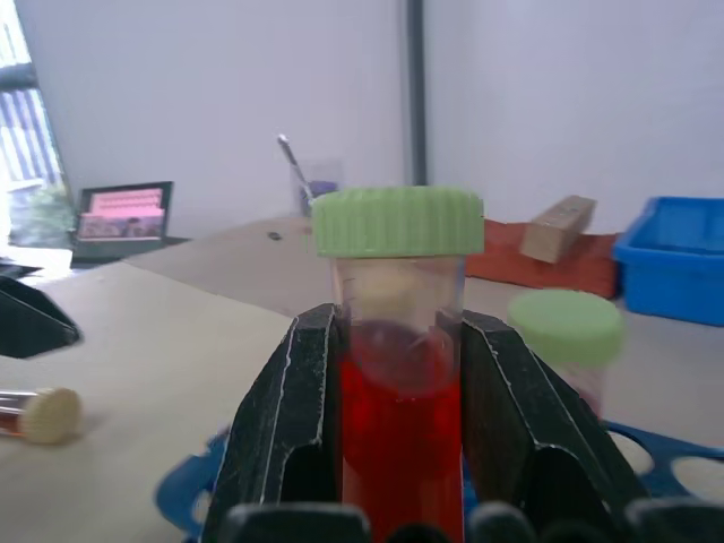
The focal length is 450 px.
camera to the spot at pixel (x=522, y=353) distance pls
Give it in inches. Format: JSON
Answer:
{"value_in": 2.9}
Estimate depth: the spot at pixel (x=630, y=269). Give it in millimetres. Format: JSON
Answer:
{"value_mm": 366}
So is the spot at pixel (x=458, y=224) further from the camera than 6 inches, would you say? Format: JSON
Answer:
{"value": false}
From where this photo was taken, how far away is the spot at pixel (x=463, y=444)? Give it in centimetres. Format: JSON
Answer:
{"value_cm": 8.6}
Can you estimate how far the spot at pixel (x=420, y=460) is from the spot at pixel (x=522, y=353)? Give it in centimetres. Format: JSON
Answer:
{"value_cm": 2.8}
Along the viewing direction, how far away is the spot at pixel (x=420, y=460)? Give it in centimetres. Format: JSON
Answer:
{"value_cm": 8.4}
